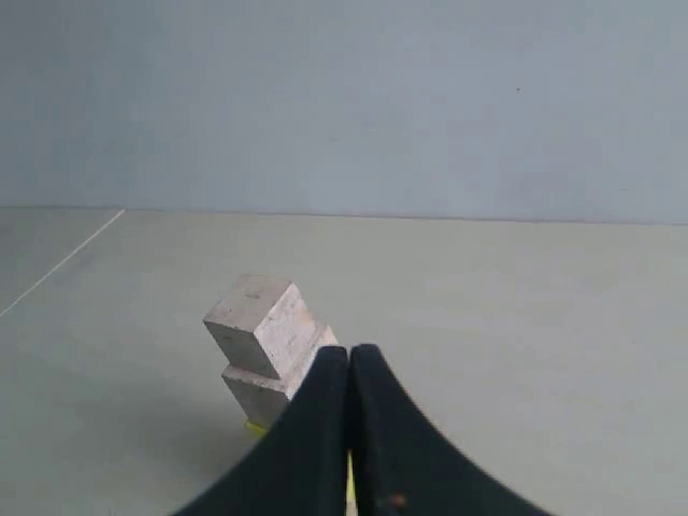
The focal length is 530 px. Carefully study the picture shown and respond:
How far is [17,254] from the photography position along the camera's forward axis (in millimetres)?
1005

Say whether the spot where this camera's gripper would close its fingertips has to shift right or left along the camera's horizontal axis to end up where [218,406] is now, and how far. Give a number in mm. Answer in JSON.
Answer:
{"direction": "left", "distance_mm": 129}

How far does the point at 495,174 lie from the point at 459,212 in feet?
0.252

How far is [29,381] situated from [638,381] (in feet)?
2.256

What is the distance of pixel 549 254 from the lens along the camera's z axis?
1.906 feet

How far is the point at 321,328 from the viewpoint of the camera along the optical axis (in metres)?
0.314

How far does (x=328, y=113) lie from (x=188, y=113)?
0.234m

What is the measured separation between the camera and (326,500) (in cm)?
6.4

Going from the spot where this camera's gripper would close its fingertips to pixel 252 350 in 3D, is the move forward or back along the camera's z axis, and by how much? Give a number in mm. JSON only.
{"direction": "forward", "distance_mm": 164}

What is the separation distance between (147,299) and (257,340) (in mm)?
533

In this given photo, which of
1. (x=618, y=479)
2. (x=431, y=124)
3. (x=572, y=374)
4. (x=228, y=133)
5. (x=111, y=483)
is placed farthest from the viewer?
(x=228, y=133)

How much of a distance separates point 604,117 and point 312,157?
0.356 metres

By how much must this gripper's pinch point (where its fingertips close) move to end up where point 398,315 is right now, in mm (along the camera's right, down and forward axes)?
(59, 53, 456)

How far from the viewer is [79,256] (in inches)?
36.39

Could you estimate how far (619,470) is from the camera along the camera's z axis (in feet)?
1.266

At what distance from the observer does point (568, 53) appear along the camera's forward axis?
49.2cm

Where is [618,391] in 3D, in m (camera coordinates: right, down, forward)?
(0.224, 0.127, 0.434)

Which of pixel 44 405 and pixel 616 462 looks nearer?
pixel 616 462

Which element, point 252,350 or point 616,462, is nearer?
point 252,350

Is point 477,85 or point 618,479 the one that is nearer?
point 618,479

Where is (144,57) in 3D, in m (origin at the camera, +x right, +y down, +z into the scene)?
(-0.270, -0.244, 0.729)

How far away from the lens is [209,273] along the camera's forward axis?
0.755m

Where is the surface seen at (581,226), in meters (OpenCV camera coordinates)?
(0.269, -0.011, 0.601)

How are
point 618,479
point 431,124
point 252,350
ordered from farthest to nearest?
point 431,124
point 618,479
point 252,350

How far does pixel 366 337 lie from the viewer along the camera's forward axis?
56.5 centimetres

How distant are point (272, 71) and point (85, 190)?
1.907 ft

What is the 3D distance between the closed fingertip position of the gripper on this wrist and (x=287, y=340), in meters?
0.177
